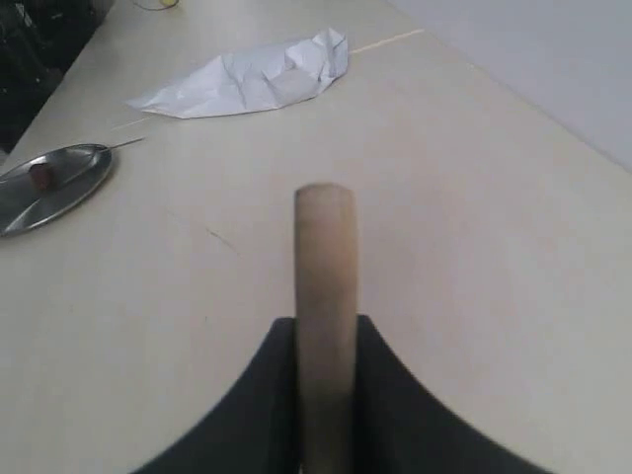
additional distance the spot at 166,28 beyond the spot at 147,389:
0.884 m
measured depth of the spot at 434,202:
0.444 m
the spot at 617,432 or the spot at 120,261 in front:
The spot at 617,432
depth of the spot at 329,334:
0.084 m
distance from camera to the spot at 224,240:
0.478 m
